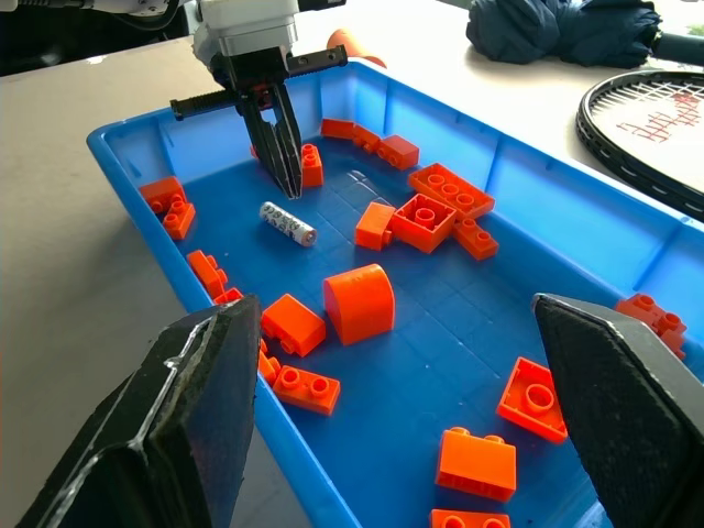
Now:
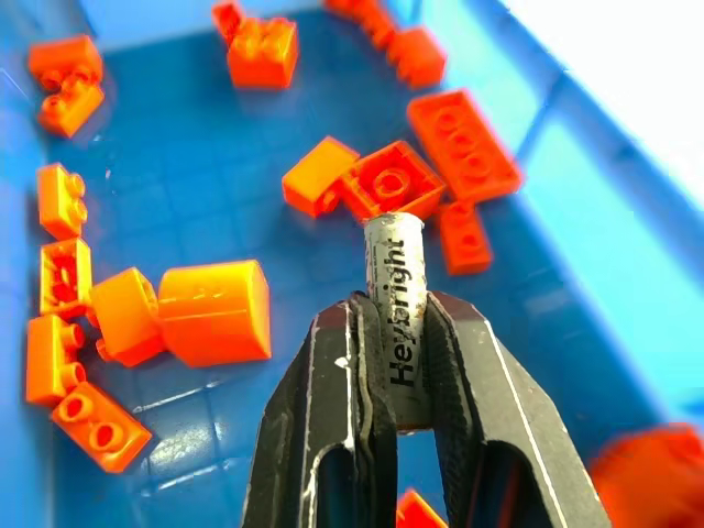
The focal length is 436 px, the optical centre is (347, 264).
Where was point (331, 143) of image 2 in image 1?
[377, 203]
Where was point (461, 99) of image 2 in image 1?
[438, 167]
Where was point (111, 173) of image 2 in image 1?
[228, 253]
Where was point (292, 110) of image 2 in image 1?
[331, 195]
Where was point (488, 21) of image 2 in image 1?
[445, 120]
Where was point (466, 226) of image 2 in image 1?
[476, 230]
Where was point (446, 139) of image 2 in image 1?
[440, 189]
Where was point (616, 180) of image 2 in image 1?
[550, 180]
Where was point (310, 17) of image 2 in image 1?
[316, 142]
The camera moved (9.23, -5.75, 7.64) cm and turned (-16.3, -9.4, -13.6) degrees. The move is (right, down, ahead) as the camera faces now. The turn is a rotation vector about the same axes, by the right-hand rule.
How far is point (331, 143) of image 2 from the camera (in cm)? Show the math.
Match in image 1: (377, 203)
Lens distortion: small
Corrected for the turn = (377, 203) rotated by (16.3, 9.4, 13.6) degrees = (487, 84)
Parallax in x = 487 - 331 = 156 px
Pixels from centre = 487 - 347 = 140 px
Depth = (focal length × move right - pixels from centre × move ahead) / parallax = (436 × 9.23 - 140 × 7.64) / 156 = (4024.28 - 1069.6) / 156 = 2954.68 / 156 = 18.9 cm
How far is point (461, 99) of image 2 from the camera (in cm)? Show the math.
Match in image 1: (438, 167)
Lens distortion: small
Corrected for the turn = (438, 167) rotated by (16.3, 9.4, 13.6) degrees = (571, 54)
Parallax in x = 571 - 461 = 110 px
Pixels from centre = 571 - 347 = 224 px
Depth = (focal length × move right - pixels from centre × move ahead) / parallax = (436 × 9.23 - 224 × 7.64) / 110 = (4024.28 - 1711.36) / 110 = 2312.92 / 110 = 21.0 cm
